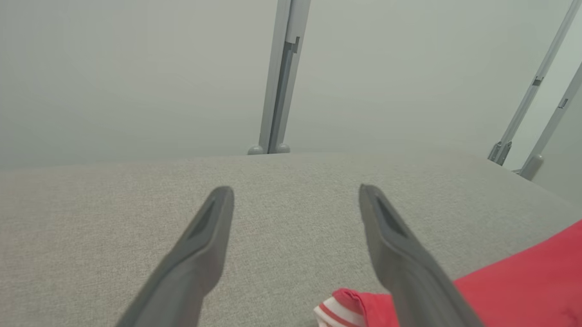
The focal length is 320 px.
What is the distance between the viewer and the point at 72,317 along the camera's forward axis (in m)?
0.197

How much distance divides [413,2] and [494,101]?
544mm

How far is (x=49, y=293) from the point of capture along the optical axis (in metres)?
0.208

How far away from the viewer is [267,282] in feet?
0.804

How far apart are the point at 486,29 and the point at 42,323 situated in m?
1.113

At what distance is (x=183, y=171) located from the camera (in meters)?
0.385

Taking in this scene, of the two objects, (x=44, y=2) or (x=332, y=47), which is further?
(x=332, y=47)

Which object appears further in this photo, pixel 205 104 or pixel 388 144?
pixel 388 144

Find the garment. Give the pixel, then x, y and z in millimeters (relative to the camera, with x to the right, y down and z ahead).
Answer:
(566, 273), at (267, 107, 284)

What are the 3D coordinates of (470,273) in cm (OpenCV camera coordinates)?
(17.1, 10.5, 28.9)

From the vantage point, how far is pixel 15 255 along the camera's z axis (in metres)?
0.232

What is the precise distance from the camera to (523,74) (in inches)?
41.43

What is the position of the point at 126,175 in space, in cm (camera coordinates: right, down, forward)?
(-18.6, 1.3, 36.1)

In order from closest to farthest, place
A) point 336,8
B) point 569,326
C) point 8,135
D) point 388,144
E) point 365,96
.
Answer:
point 569,326 < point 8,135 < point 336,8 < point 365,96 < point 388,144

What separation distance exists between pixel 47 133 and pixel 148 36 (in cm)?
25.7

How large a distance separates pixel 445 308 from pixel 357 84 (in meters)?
0.798

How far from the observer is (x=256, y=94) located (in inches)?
28.11

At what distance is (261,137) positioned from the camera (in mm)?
774
